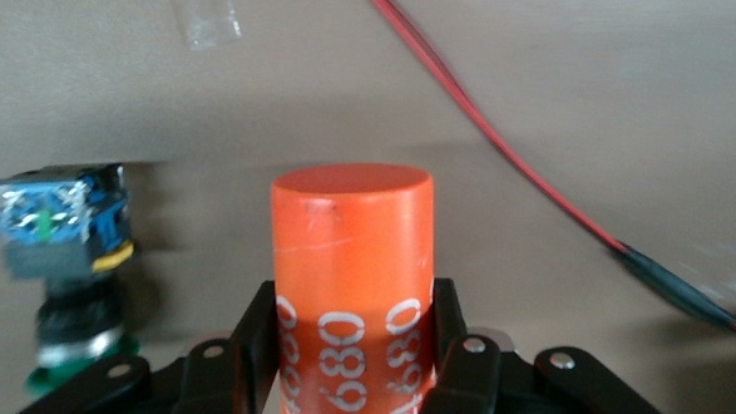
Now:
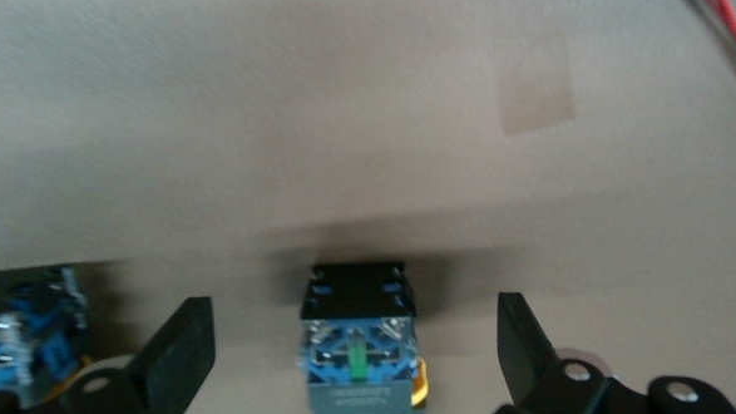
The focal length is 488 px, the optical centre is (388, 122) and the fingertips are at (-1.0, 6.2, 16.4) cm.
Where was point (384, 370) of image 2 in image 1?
[64, 233]
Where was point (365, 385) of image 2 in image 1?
[47, 246]
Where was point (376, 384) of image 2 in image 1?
[57, 245]
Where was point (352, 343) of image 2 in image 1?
[39, 208]
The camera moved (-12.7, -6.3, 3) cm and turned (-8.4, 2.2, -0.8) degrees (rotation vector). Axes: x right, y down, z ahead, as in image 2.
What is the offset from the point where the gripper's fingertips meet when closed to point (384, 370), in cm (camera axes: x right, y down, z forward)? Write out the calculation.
Same point in image 1: (64, 233)
Lens distortion: small
With the camera's turn undone = (64, 233) rotated by (8.4, -2.2, 0.8) degrees = (43, 157)
Disparity in x = 43 - 384 = -341 px
Pixels from centre = 43 - 388 = -345 px
Depth = (focal length × move right - pixels from centre × move ahead) / disparity = (488 × (-12.7) - (-345) × 3) / (-341) = (-6197.6 - (-1035)) / (-341) = -5162.6 / (-341) = 15.1 cm
Right of the camera = (x - centre x) × depth / focal length = (384 - 388) × 15.1 / 488 = -0.1 cm
Down from the camera = (y - centre y) × depth / focal length = (370 - 122) × 15.1 / 488 = 7.7 cm
Offset = (right, down, depth) - fingertips = (-0.1, 7.7, 15.1) - (-1.0, 6.2, 16.4) = (0.9, 1.5, -1.3) cm
If I closed now, would that point be between the fingertips? maybe
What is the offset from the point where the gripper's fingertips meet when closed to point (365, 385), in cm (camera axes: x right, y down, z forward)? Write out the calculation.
Same point in image 1: (47, 246)
Lens distortion: small
With the camera's turn undone = (47, 246) rotated by (8.4, -2.2, 0.8) degrees = (26, 170)
Disparity in x = 26 - 365 = -339 px
Pixels from centre = 26 - 388 = -362 px
Depth = (focal length × move right - pixels from centre × move ahead) / disparity = (488 × (-12.7) - (-362) × 3) / (-339) = (-6197.6 - (-1086)) / (-339) = -5111.6 / (-339) = 15.1 cm
Right of the camera = (x - centre x) × depth / focal length = (365 - 388) × 15.1 / 488 = -0.7 cm
Down from the camera = (y - centre y) × depth / focal length = (385 - 122) × 15.1 / 488 = 8.1 cm
Offset = (right, down, depth) - fingertips = (-0.7, 8.1, 15.1) - (-1.0, 6.2, 16.4) = (0.3, 1.9, -1.3) cm
If I closed now, would that point be between the fingertips? no
